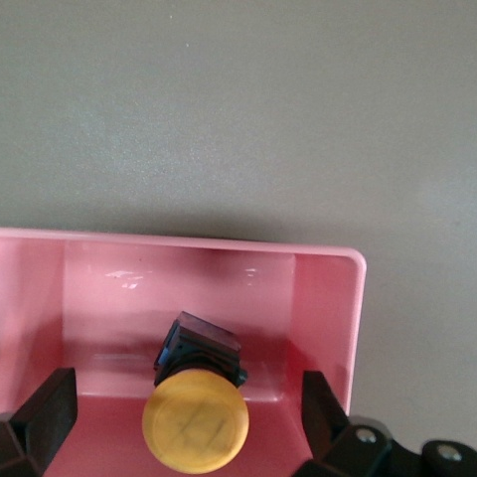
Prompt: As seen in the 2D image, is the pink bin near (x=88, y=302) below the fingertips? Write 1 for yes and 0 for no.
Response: 0

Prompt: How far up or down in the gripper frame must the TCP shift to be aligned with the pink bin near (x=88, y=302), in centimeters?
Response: up 1.9 cm

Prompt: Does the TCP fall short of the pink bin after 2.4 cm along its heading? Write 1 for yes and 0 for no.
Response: 1

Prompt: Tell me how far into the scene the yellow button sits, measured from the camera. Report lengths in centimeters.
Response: 13.7 cm

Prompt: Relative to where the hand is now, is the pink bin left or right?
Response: left

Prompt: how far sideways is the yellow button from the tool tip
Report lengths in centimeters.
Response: right 0.3 cm

